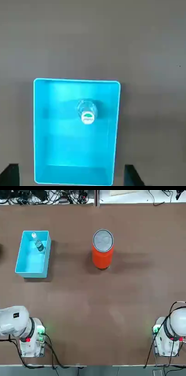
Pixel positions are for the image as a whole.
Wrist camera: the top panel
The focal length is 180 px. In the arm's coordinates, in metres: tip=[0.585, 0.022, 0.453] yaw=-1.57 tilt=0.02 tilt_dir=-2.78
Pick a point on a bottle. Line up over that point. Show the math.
Bottle: pixel (86, 112)
Where the gripper would land: (80, 111)
Error right in the image ≈ 0.017 m
Error up in the image ≈ 0.005 m
Image right, in the arm's axes = (cos(yaw), sin(yaw)) = (cos(-1.57), sin(-1.57)) = (0.001, -1.000)
Image up, in the arm's axes = (-sin(yaw), cos(yaw)) = (1.000, 0.001)
Move = error right · image right + error up · image up = 0.017 · (0.001, -1.000) + 0.005 · (1.000, 0.001) = (0.005, -0.017) m
Goal = tip + move = (0.585, 0.022) + (0.005, -0.017) = (0.590, 0.005) m
Length of the move = √(0.005² + (-0.017)²) = 0.018 m
Already lined up (within 0.02 m)? 0.018 < 0.02, so yes
